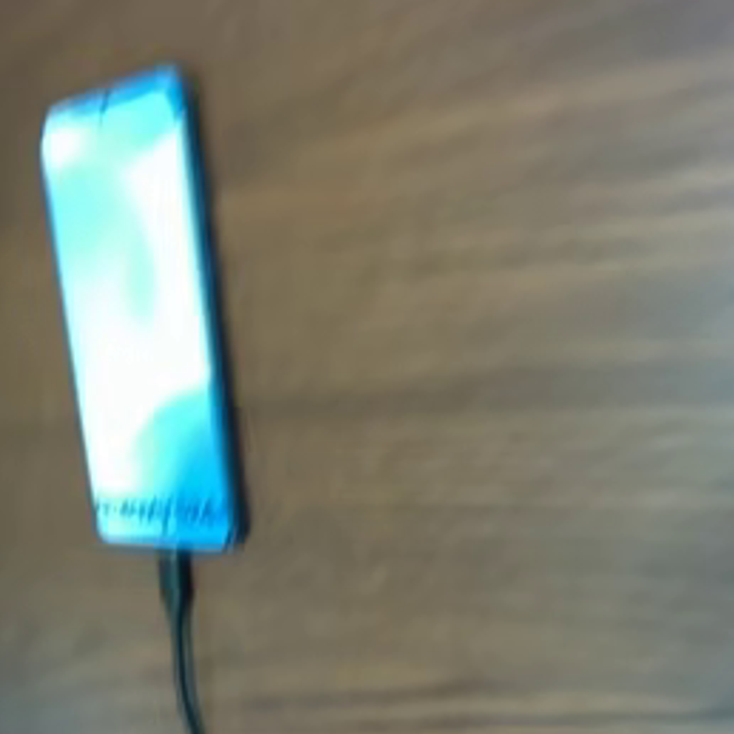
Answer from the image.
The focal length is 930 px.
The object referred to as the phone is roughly 16 cm long.
